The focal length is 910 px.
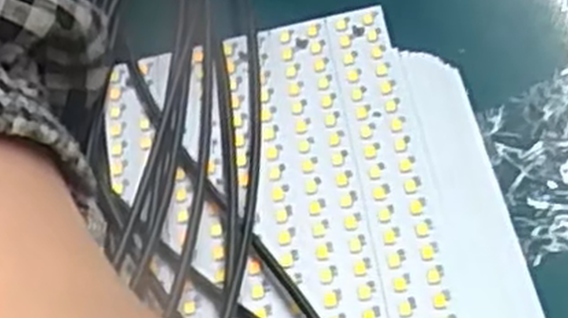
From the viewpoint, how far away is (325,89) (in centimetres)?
26.9

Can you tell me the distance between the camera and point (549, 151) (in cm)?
26.4

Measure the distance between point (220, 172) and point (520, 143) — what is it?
90mm

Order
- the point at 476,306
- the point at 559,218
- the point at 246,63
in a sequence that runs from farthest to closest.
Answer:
the point at 246,63
the point at 559,218
the point at 476,306

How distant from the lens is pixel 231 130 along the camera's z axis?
0.27 meters

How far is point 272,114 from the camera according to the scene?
0.27 metres

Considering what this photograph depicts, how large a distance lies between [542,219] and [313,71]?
0.08 metres

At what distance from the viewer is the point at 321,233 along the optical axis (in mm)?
245

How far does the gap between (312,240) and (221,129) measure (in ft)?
0.16

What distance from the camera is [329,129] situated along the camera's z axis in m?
0.26

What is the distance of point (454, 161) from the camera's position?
0.841ft

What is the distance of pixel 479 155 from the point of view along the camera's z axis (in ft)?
0.87

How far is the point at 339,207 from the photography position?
248 millimetres

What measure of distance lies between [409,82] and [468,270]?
0.06 metres

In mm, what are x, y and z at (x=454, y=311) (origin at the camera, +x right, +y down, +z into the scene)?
(43, 38, 226)

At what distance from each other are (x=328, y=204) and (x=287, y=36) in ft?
0.20

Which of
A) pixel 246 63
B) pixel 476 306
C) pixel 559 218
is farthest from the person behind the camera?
pixel 246 63

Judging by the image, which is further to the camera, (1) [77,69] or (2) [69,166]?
(1) [77,69]

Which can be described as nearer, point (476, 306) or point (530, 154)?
point (476, 306)

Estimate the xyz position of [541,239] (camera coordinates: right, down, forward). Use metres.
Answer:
(0.073, 0.023, 0.254)

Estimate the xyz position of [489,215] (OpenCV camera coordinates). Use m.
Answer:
(0.058, 0.016, 0.253)

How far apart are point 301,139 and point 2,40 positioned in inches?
3.33
